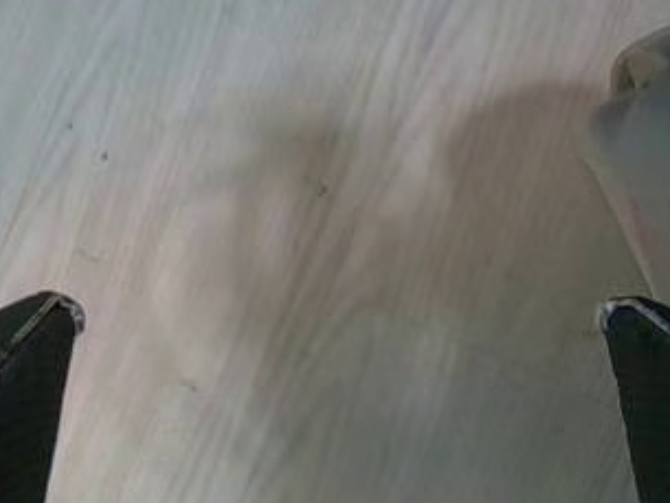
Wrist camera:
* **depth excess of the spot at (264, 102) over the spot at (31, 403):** 33.8 centimeters
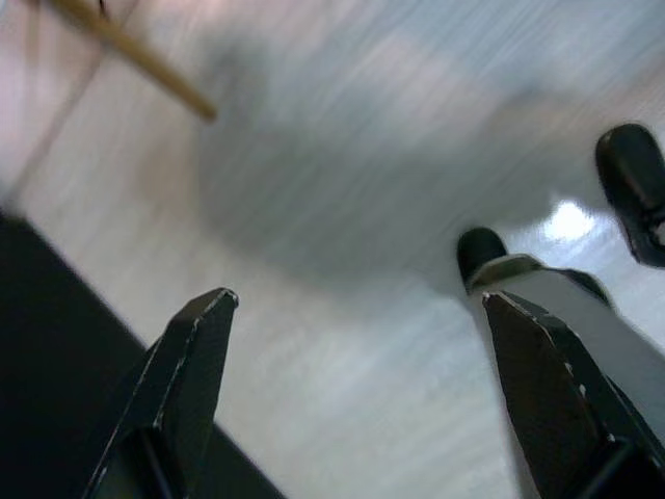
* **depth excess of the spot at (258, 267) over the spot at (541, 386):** 54.6 centimeters
